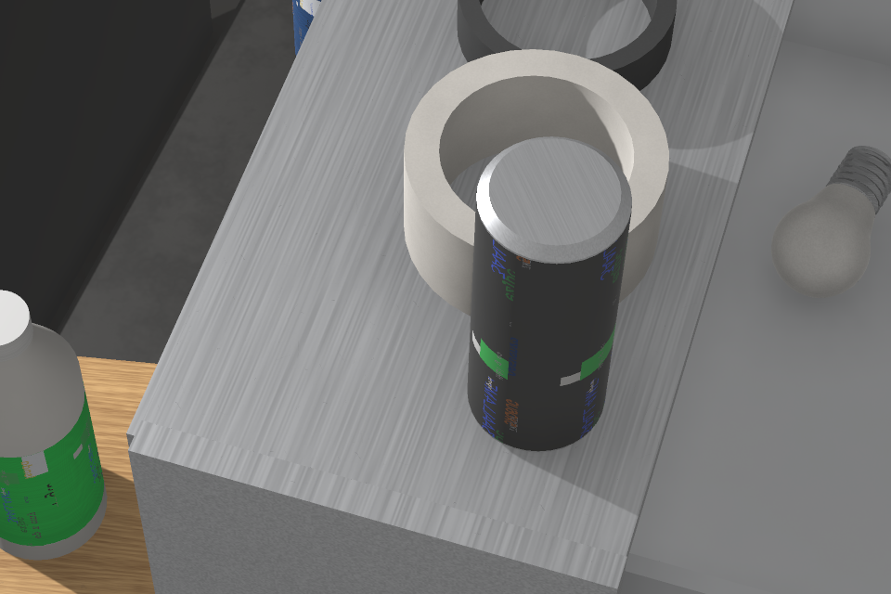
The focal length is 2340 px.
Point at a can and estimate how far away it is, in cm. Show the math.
Pixel: (546, 290)
Endpoints: (472, 289), (618, 299)
Span in pixels = √((618 − 472)² + (299 − 289)²) = 146 px
Actual span ≈ 5.2 cm
Depth = focal length × actual span / span in pixels = 2340 × 5.2 / 146 = 83.3 cm
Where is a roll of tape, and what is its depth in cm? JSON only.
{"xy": [505, 117], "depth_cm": 94.9}
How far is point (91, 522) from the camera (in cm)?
115.7
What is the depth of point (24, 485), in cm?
109.6
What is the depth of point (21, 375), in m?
1.05
